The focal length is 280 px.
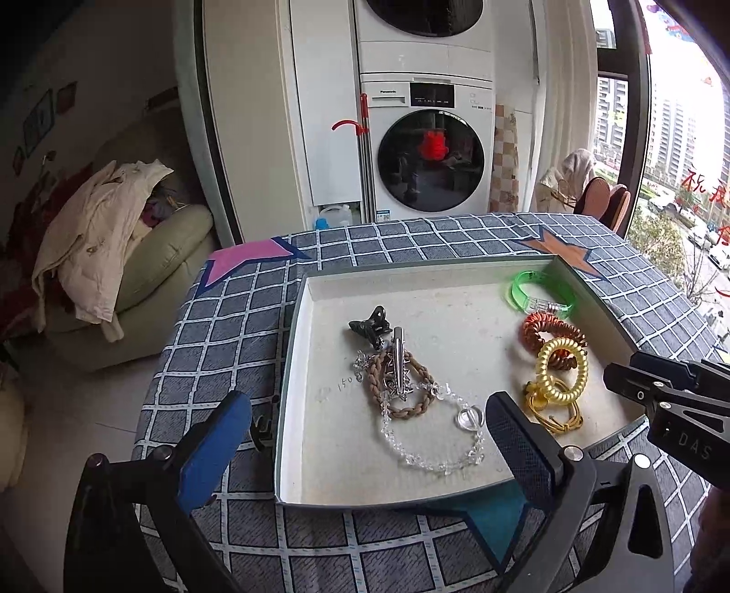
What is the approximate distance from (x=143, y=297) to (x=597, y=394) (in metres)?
1.038

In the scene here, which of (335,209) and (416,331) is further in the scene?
(335,209)

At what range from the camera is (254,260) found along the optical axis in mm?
377

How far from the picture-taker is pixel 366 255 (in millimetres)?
359

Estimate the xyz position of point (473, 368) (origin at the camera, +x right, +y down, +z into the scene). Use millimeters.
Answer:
(84, 45, 211)

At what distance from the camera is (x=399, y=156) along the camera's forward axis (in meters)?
1.083

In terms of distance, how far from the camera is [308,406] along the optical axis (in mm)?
200

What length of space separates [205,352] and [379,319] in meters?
0.180

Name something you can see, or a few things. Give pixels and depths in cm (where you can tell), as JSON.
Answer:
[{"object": "heart", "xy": [469, 417], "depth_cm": 17.9}, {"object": "green bangle", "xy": [541, 294]}, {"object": "yellow coil tie", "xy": [560, 370]}, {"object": "washing machine", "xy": [429, 151], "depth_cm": 106.8}, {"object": "silver clip", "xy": [398, 361], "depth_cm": 20.7}, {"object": "shallow white-lined tray", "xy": [329, 438], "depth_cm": 17.9}]

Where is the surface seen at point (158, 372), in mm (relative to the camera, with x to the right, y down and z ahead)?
(-217, 63, 227)

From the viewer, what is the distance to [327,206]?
1279 millimetres

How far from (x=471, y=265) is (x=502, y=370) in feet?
0.391

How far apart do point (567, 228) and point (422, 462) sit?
48.1 cm

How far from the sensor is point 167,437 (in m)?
0.177

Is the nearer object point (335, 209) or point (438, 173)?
point (438, 173)

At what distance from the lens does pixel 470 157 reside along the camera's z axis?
1089 mm

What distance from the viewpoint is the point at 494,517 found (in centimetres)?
12.6

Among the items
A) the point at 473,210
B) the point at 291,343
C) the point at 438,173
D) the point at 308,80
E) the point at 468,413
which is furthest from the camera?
the point at 473,210
